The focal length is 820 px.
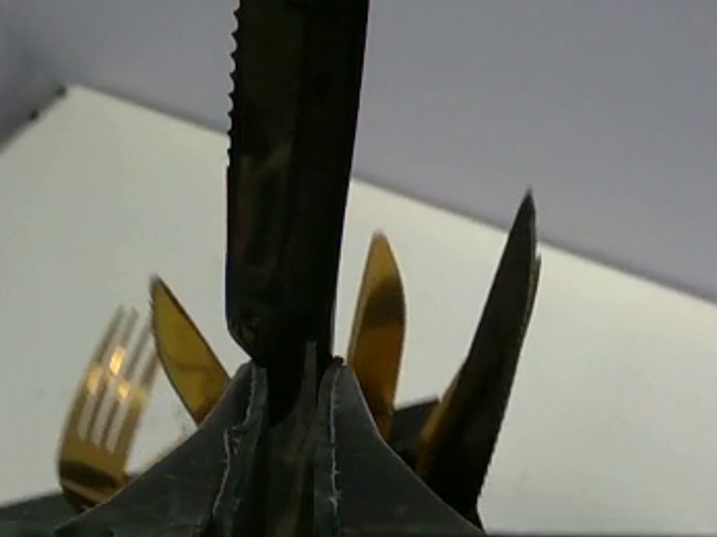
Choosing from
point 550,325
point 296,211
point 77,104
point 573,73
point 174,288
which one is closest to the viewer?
point 296,211

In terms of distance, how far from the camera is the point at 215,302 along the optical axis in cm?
43.9

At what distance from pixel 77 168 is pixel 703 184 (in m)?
0.373

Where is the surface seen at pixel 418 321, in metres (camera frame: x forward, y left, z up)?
(0.415, -0.030, -0.027)

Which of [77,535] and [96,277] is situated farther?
[96,277]

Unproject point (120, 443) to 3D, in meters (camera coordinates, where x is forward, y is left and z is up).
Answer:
(0.212, 0.063, -0.046)

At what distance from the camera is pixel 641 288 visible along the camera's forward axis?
415mm

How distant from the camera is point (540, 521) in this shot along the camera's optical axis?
34.3 centimetres

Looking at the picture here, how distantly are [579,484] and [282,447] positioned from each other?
26.7 cm

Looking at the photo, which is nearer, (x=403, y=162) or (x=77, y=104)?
(x=403, y=162)

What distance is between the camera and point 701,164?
35.5cm

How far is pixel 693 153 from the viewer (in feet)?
1.161

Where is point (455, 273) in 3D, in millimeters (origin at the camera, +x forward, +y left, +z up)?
(433, -51, -3)

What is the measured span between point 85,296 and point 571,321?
0.863 ft

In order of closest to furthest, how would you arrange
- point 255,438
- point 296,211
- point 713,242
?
1. point 255,438
2. point 296,211
3. point 713,242

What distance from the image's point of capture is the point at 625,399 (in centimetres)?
37.5

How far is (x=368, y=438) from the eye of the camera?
0.106 metres

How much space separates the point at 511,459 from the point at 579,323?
3.27 inches

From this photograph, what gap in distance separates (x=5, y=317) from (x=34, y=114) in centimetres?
21.6

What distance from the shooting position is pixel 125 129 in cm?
54.4

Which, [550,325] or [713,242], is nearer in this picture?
[713,242]

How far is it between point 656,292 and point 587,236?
44 millimetres

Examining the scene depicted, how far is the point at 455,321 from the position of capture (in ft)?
1.357
